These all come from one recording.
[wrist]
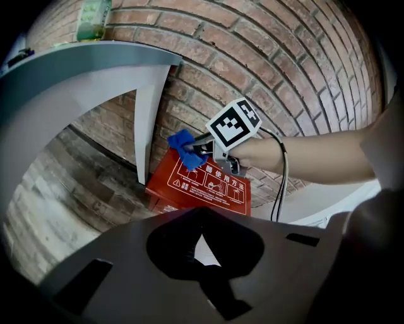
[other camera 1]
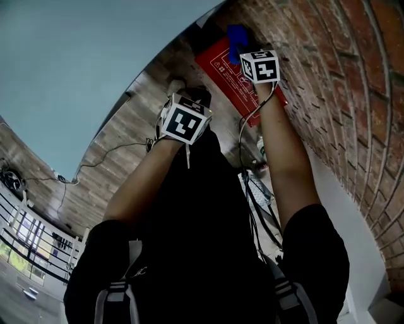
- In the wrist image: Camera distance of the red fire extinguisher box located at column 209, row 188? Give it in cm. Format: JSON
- {"estimate_cm": 28.3}
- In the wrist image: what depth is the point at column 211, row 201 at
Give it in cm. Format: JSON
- {"estimate_cm": 26.5}
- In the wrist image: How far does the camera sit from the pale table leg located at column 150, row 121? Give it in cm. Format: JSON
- {"estimate_cm": 26.4}
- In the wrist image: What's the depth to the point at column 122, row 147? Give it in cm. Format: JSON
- {"estimate_cm": 48.6}
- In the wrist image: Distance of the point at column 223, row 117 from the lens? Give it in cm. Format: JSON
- {"estimate_cm": 14.8}
